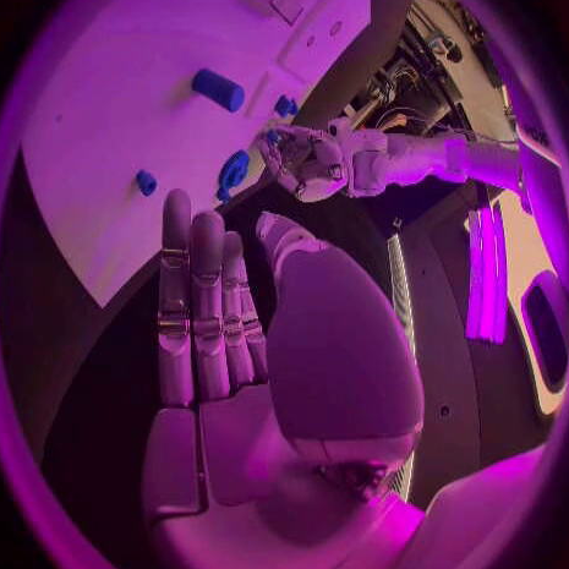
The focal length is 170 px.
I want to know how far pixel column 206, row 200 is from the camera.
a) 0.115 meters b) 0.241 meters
b)
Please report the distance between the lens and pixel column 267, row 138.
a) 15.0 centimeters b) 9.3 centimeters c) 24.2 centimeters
c)
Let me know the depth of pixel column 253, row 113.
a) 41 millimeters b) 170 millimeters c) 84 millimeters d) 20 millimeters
b)
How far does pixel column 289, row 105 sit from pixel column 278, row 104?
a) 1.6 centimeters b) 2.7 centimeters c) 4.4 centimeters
a)
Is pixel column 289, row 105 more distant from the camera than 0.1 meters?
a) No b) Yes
b)
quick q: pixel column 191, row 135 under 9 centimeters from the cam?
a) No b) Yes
a)
